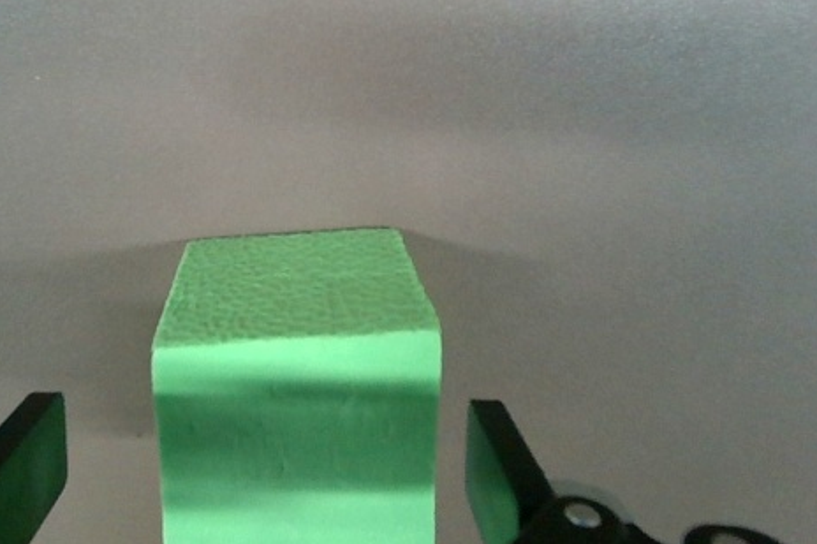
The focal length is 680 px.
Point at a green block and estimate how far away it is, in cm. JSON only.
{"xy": [298, 342], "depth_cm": 13.8}
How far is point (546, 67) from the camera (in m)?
0.182
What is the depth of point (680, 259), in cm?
19.8
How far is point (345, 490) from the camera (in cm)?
14.5
